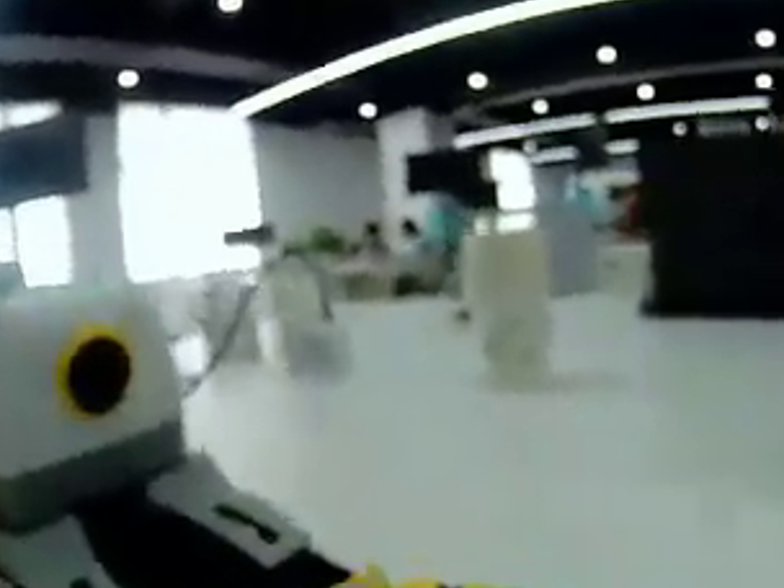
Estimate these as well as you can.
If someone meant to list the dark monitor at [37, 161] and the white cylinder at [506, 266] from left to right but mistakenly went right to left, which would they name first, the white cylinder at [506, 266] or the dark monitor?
The white cylinder
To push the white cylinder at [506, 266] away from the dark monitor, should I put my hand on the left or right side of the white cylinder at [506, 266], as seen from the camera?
Left
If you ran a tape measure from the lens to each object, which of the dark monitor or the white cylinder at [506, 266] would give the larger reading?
The dark monitor
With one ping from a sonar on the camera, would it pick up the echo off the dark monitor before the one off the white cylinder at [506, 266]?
No
